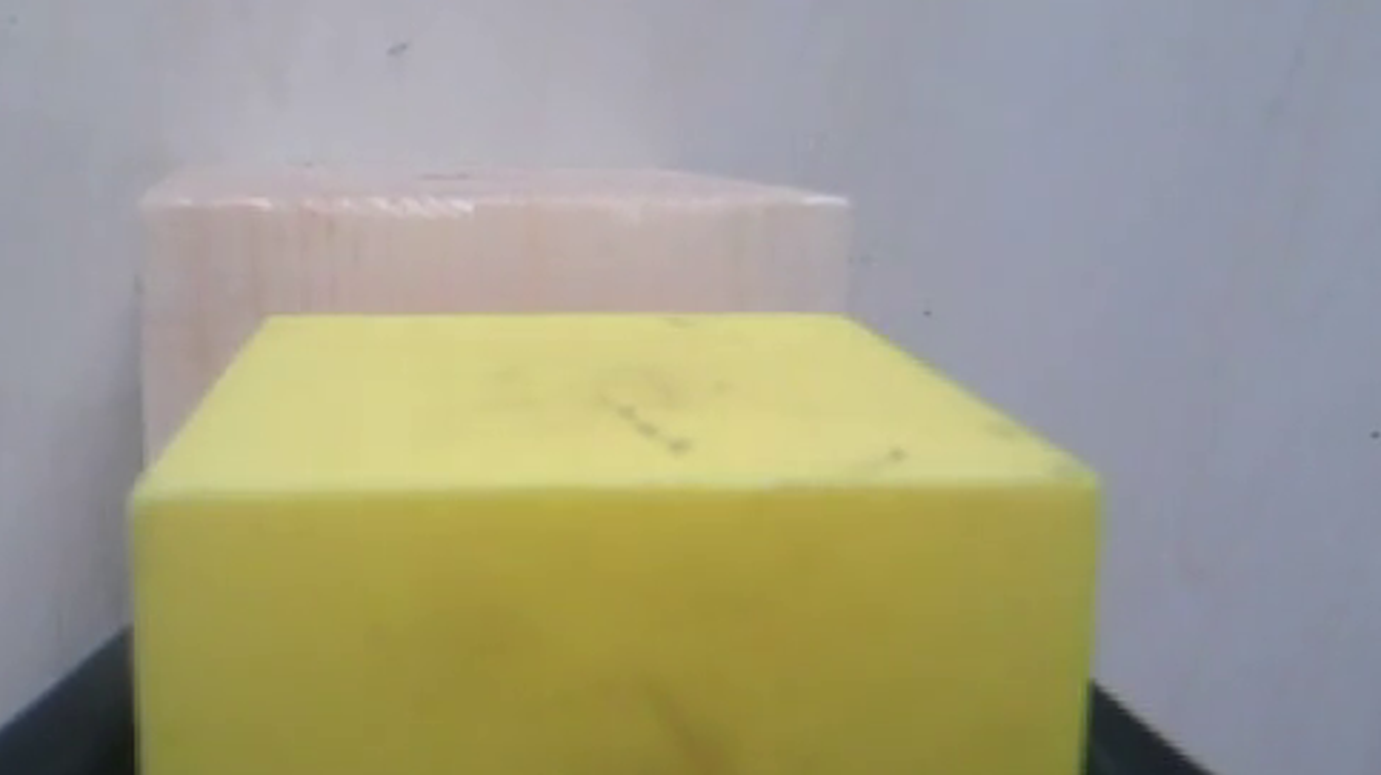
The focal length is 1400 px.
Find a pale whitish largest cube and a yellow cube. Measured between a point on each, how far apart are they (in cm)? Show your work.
Pale whitish largest cube: pixel (310, 238), depth ≈ 14.9 cm
Yellow cube: pixel (613, 673), depth ≈ 8.7 cm
Gap in the image plane ≈ 4.4 cm
Depth gap = 14.9 - 8.7 = 6.2 cm
Total distance = √(gap in the image plane² + depth gap²) = √(4.4² + 6.2²) = 7.6 cm
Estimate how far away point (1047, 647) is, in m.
0.091
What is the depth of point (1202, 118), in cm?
26.0
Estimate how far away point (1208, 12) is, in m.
0.257
